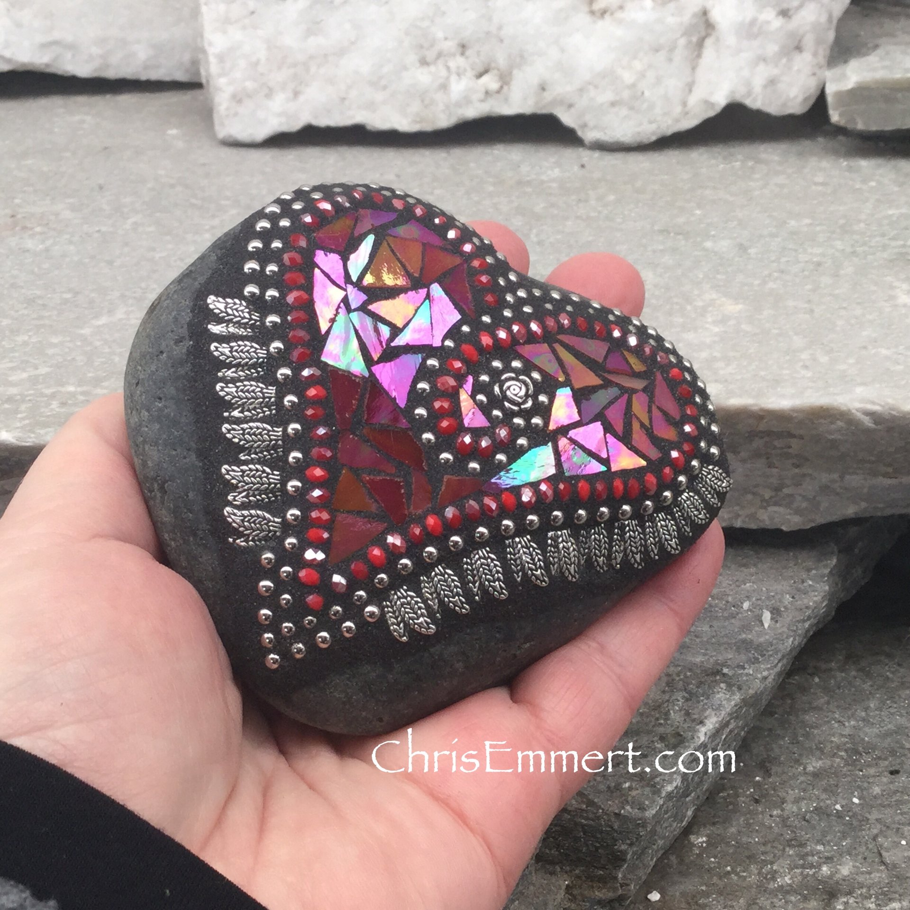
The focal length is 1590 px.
Teleop here, how wide is the mosaic stone @ (403, 452) so I can set the jaws in cm?
Answer: Around 10.9 cm.
Estimate the actual length of the iridescent glass shard @ (526, 468). I need it in cm.
Answer: Around 1.4 cm.
Estimate the distance from the camera to the mosaic stone @ (403, 452). I need it in cm.
Answer: Around 29.1 cm.
From the iridescent glass shard @ (526, 468), how far is the mosaic stone @ (403, 452) in cm?
Answer: Around 2.3 cm.
